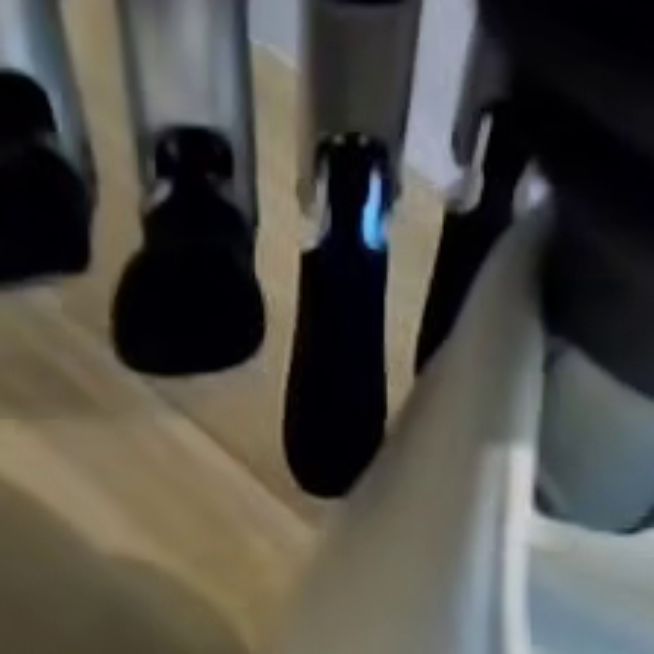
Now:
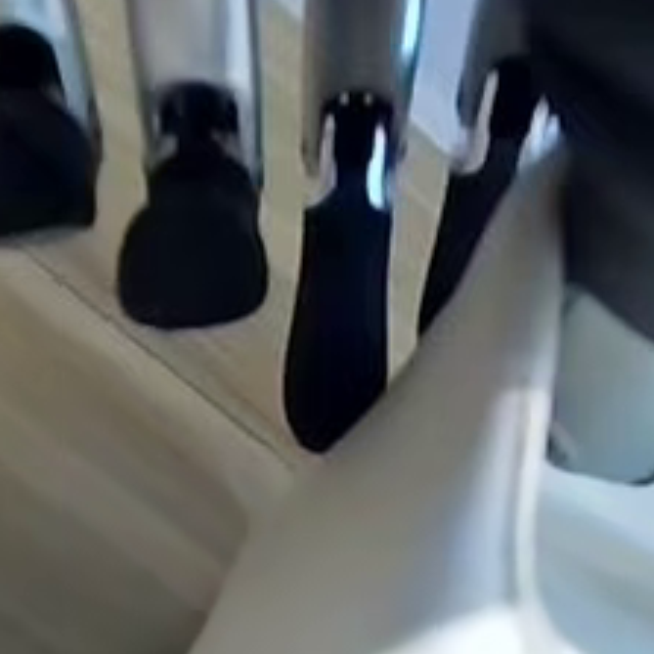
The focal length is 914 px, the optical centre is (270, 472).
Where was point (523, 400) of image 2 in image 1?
moved
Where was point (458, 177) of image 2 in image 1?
on the gripper
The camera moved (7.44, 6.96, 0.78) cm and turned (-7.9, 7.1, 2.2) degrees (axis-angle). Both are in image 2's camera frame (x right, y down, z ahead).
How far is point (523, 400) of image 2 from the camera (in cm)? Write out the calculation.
Match in image 1: it moved, so can't triangulate
Depth by eye ≈ 8.4 cm
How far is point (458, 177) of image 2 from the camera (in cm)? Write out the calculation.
Match in image 1: it moves with the camera, so can't triangulate
Depth by eye ≈ 11.4 cm
